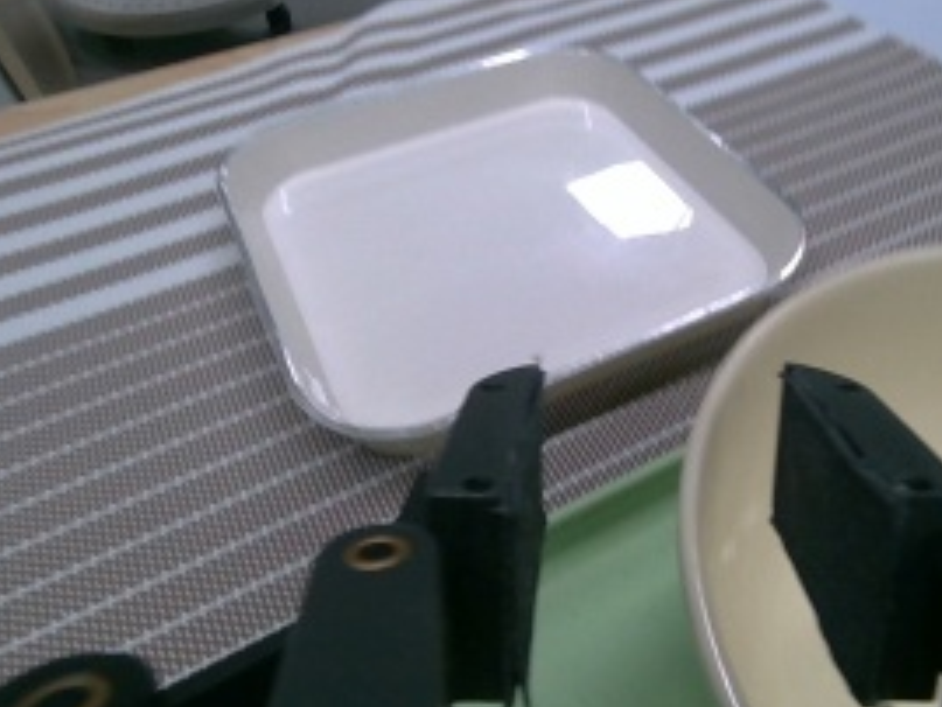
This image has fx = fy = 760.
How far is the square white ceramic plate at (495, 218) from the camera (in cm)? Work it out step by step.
Actual size ~ 15.2 cm
Opposite edges: (268, 318), (719, 145)
Apparent size = sqrt((719 - 268)**2 + (318 - 145)**2) = 483 px
Depth = focal length * actual size / apparent size = 760 * 15.2 / 483 = 23.9 cm
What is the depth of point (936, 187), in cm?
26.3
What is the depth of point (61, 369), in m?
0.215
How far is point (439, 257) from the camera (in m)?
0.242
